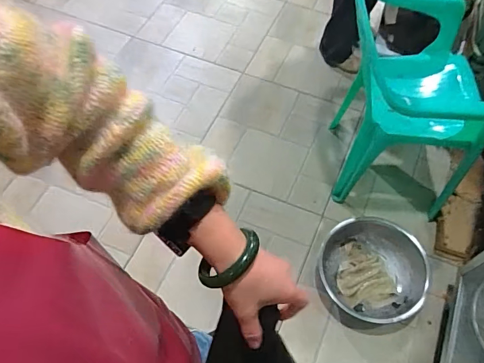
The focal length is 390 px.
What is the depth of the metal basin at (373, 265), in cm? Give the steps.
Endpoints: (317, 272), (430, 272)
True size ≈ 40.0 cm
Size in the image = 430 − 317 = 113 px
Distance from the camera = focal length × true size ÷ size in the image = 390 × 40.0 ÷ 113 = 138.1 cm
